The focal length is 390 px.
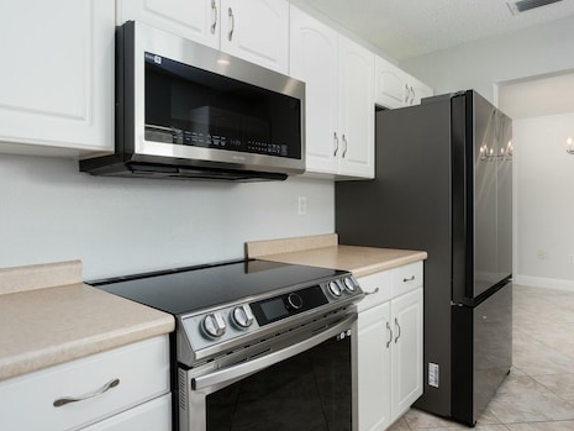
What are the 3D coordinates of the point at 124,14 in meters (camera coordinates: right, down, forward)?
(-0.51, -0.63, 1.25)

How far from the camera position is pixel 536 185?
5.30 m

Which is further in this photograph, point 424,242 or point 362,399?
point 424,242

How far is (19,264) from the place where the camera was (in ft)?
4.33

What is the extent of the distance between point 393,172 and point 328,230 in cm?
58

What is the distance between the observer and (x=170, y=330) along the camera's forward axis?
100 cm

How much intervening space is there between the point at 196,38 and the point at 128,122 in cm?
45

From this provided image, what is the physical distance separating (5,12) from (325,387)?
4.86 feet

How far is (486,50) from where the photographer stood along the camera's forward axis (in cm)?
287

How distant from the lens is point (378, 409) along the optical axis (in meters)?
1.80

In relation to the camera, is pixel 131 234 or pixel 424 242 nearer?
pixel 131 234

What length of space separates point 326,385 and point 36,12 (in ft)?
4.81

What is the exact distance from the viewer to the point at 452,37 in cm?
289

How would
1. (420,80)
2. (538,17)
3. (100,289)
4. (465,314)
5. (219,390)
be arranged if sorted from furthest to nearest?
(420,80)
(538,17)
(465,314)
(100,289)
(219,390)

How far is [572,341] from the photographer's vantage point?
10.5 ft

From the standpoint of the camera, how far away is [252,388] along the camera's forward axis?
1.15 m

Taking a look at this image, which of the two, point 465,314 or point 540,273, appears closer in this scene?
point 465,314

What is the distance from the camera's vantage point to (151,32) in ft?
3.99

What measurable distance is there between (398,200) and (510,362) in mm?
1414

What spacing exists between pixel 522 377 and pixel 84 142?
290 centimetres

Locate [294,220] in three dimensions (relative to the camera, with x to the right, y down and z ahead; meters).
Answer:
(0.05, 0.03, 2.29)

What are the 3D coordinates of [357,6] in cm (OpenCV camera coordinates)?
(46, -134, 247)

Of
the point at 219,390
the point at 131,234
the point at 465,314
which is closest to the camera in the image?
the point at 219,390
